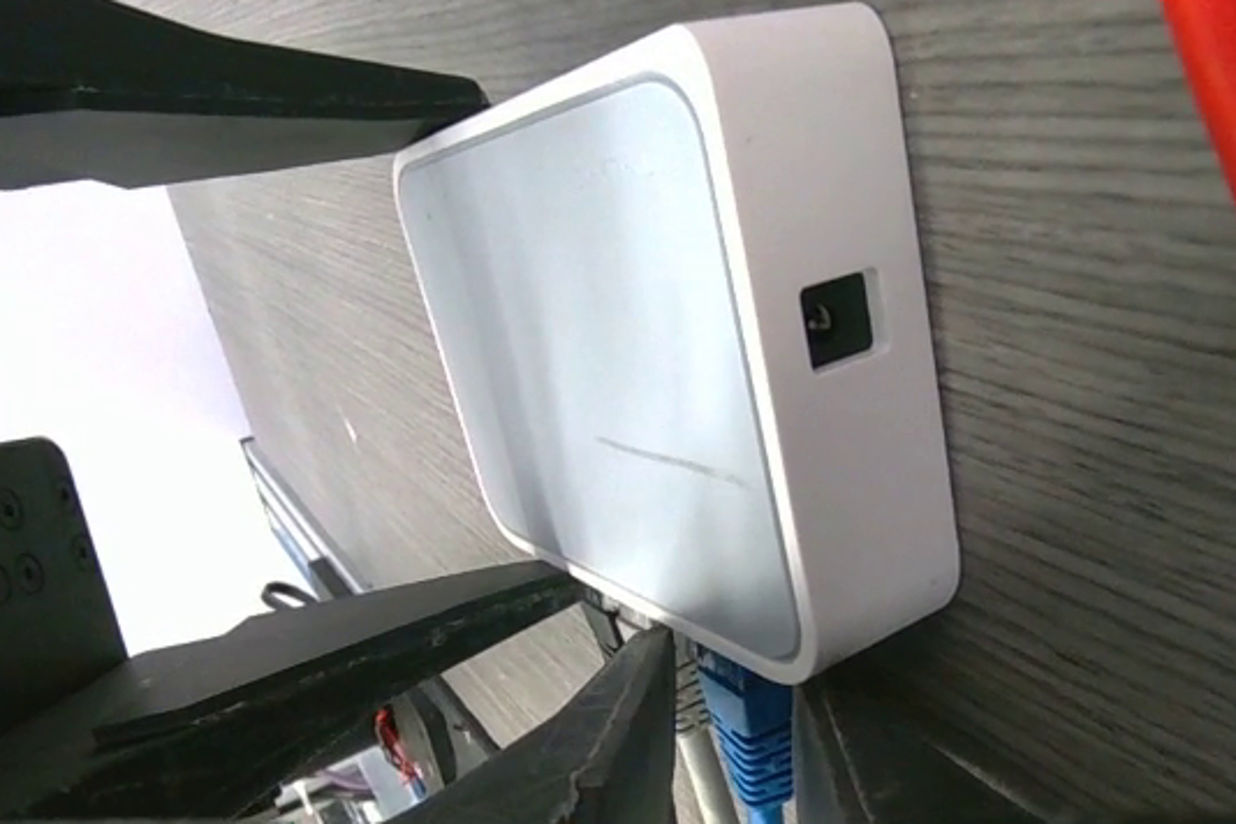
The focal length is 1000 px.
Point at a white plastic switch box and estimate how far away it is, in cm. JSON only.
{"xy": [660, 216], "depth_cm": 10.0}
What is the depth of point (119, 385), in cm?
66.1
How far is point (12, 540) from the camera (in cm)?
14.8
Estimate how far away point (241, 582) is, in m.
0.77
